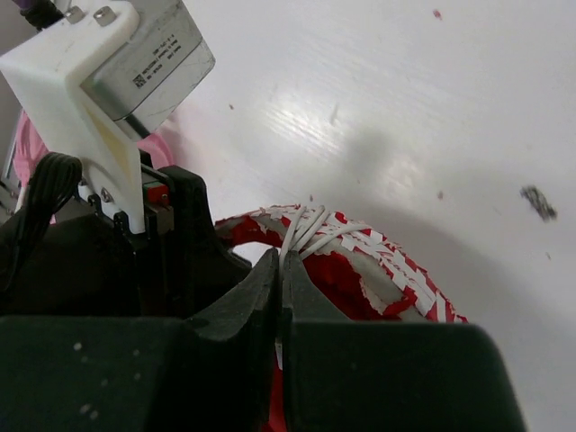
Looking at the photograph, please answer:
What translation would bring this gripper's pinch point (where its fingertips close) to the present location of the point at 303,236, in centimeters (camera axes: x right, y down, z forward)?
(0.9, -0.9, 0.1)

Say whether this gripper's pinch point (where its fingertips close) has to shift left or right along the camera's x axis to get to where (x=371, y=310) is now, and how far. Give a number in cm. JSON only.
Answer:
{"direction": "right", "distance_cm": 3.7}

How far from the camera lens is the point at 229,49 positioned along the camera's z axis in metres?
0.347

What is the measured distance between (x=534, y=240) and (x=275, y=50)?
0.270 metres

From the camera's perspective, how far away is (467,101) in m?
0.271

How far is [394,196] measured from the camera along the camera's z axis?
29.7 centimetres

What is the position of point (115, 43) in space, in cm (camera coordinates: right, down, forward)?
(-5.3, -5.0, 10.2)

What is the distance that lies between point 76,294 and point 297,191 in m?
0.230

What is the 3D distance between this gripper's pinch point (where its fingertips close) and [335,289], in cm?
2.7

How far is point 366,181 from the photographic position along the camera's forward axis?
0.305 m

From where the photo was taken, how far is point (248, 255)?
355 mm

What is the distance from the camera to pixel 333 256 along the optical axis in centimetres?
15.0

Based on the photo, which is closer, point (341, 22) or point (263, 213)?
point (263, 213)

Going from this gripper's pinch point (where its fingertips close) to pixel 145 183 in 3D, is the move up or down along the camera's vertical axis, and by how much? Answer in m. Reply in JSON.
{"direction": "up", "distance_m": 0.030}

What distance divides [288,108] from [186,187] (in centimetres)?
21.4

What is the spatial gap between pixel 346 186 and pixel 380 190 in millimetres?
29

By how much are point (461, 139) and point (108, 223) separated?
0.253m

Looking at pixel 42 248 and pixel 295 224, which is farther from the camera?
pixel 295 224

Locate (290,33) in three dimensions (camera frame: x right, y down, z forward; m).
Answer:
(-0.005, -0.165, 0.322)

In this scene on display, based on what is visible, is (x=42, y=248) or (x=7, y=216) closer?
(x=42, y=248)

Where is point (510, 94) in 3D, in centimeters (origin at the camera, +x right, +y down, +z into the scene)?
(16.0, -8.9, 26.0)

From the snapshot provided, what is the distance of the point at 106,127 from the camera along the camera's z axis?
4.30 inches

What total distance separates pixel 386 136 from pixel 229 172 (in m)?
0.157

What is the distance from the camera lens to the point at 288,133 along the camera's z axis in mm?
330

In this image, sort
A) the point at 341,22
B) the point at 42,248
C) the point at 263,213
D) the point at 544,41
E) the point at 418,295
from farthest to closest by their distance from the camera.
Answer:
the point at 341,22 → the point at 544,41 → the point at 263,213 → the point at 418,295 → the point at 42,248

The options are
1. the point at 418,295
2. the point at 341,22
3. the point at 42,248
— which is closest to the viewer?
the point at 42,248

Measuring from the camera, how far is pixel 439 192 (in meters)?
0.284
